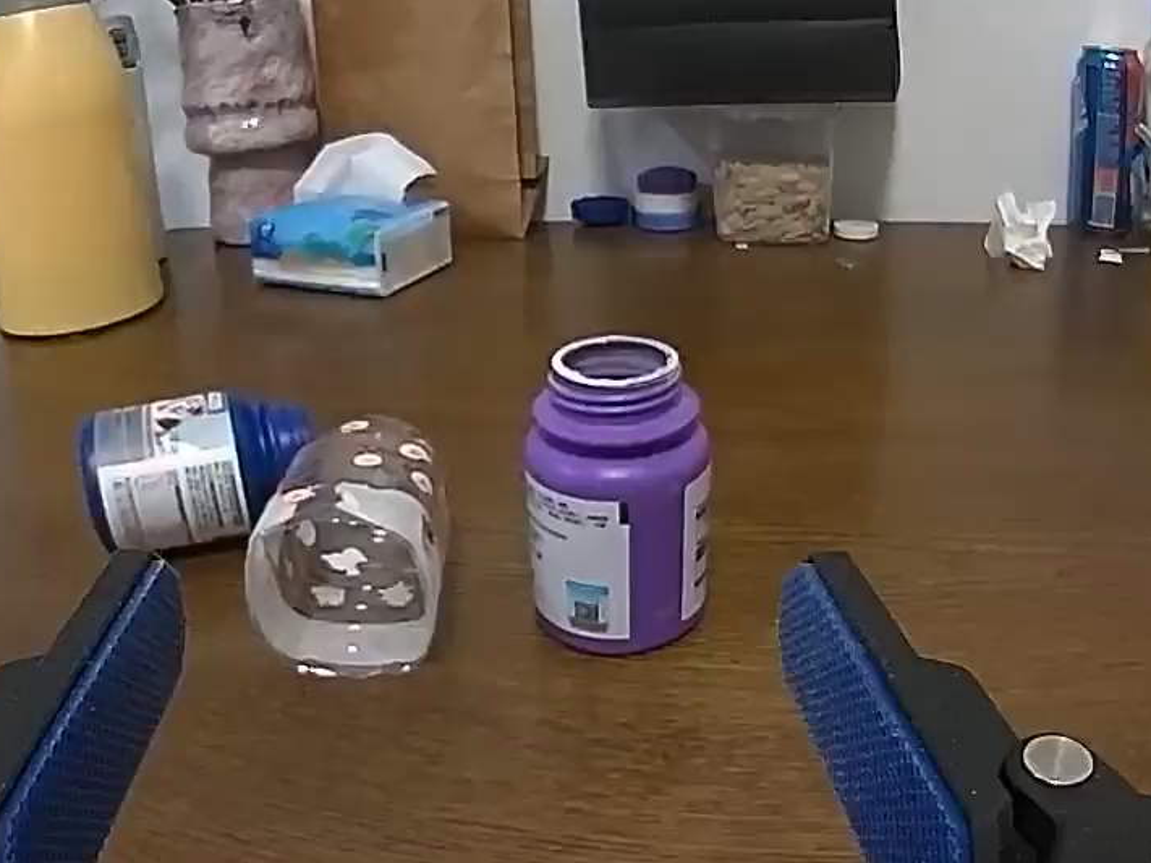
| required jaw opening for the purple bottle @ x=619, y=449 (centimeters) | 5.8 |
| the purple bottle @ x=619, y=449 measured length (centimeters) | 10.7 |
| camera range to the purple bottle @ x=619, y=449 (centimeters) | 30.2 |
| depth order the yellow thermos jug @ x=42, y=127 vs the brown paper bag @ x=429, y=31 - farther | brown paper bag |
